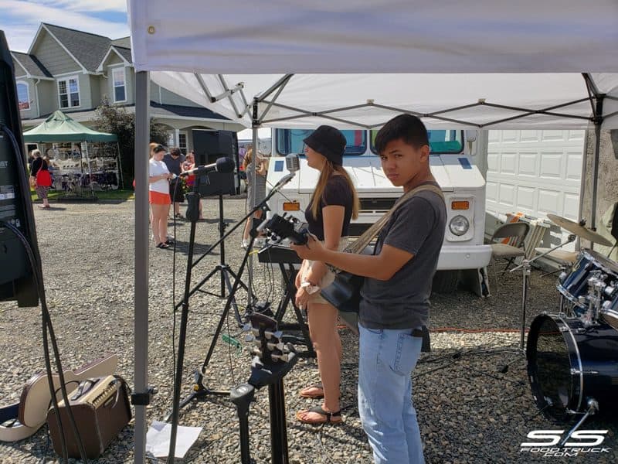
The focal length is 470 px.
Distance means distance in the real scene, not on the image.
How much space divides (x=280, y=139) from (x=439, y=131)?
1.94 m

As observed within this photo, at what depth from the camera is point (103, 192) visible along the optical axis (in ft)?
63.0

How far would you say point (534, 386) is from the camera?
11.0ft

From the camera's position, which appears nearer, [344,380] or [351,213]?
[351,213]

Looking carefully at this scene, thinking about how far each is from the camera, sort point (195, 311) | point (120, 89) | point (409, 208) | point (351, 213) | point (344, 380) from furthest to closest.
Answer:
point (120, 89) > point (195, 311) > point (344, 380) > point (351, 213) > point (409, 208)

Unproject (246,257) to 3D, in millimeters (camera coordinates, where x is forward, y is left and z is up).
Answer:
(2863, 381, -159)

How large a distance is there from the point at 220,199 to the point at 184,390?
72.1 inches

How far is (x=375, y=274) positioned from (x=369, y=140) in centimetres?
423

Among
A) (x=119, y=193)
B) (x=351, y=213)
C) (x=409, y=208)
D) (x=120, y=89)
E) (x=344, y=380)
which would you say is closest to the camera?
(x=409, y=208)

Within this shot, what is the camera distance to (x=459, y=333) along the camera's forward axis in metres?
4.65

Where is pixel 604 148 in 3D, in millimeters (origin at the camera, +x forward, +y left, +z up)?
(6059, -3835, 1088)

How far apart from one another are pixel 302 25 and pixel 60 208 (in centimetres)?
1541

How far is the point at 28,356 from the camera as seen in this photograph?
422 cm

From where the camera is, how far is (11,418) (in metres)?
3.00

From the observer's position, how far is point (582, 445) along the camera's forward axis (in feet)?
9.50

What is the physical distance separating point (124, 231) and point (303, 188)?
23.6 ft

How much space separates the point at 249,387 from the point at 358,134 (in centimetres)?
448

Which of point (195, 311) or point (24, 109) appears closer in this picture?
point (195, 311)

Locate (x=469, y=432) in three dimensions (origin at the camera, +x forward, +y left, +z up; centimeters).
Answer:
(301, -103, -129)

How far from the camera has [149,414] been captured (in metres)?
3.21

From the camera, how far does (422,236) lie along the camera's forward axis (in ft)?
5.81

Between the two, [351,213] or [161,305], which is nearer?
[351,213]

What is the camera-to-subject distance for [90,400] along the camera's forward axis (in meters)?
2.73
